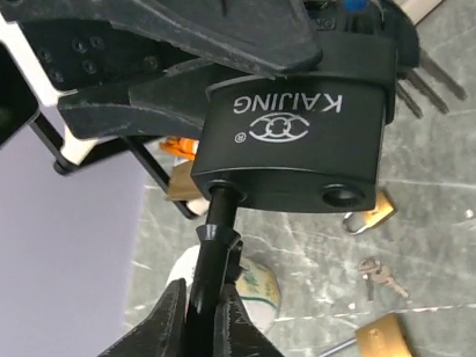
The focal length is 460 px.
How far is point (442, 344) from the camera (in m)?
0.39
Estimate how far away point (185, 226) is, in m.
0.73
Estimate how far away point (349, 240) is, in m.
0.50
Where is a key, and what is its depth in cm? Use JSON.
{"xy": [382, 276], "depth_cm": 45.4}
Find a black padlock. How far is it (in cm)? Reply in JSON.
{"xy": [294, 140], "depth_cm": 12.2}
